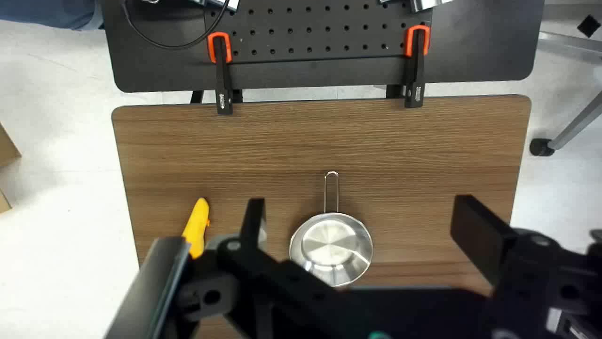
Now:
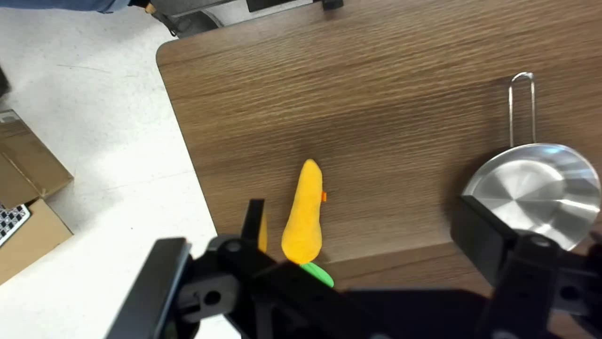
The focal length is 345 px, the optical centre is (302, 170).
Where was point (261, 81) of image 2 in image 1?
[179, 143]
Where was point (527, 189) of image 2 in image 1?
[337, 238]
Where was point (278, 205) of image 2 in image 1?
[178, 223]
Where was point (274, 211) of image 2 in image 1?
[175, 226]
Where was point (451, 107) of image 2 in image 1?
[296, 181]
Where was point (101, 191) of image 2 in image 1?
[46, 172]
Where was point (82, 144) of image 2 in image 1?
[36, 128]
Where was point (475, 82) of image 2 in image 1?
[311, 169]
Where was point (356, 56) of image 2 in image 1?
[241, 140]
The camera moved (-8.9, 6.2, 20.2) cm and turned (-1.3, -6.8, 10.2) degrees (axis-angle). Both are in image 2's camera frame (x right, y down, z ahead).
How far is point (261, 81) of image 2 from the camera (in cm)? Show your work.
Match in image 1: (179, 143)
Lens distortion: small
With the camera's turn undone = (179, 143) rotated by (1.3, 6.8, -10.2) degrees = (220, 154)
Shift in y = 154 - 81 = 73 px
Pixels from centre = 154 - 170 = -16 px
Depth = (focal length * move down - pixels from centre * move ahead) / shift = (345 * 6.2 - (-16) * 20.2) / 73 = (2139 - (-323.2)) / 73 = 2462.2 / 73 = 33.7 cm
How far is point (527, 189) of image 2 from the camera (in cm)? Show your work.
Match in image 1: (337, 238)
Lens distortion: small
With the camera's turn undone = (337, 238) rotated by (1.3, 6.8, -10.2) degrees = (390, 220)
Shift in x = 390 - 527 = -137 px
Pixels from centre = 390 - 302 = 88 px
Depth = (focal length * move right - pixels from centre * move ahead) / shift = (345 * (-8.9) - 88 * 20.2) / (-137) = (-3070.5 - 1777.6) / (-137) = -4848.1 / (-137) = 35.4 cm
